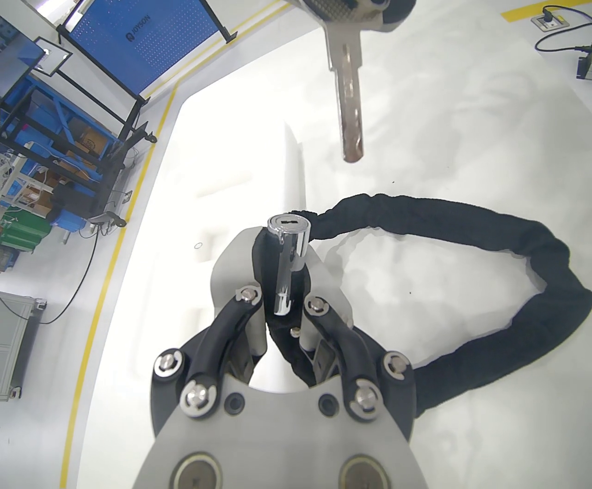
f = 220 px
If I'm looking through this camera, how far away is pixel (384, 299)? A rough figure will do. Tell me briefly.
About 183 mm from the camera.
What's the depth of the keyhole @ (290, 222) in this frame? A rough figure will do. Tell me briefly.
111 mm or so.
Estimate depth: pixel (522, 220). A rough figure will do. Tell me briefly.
Approximately 150 mm.
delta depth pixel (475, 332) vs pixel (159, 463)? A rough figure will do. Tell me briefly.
About 99 mm further away.
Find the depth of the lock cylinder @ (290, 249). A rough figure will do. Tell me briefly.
Maybe 103 mm.
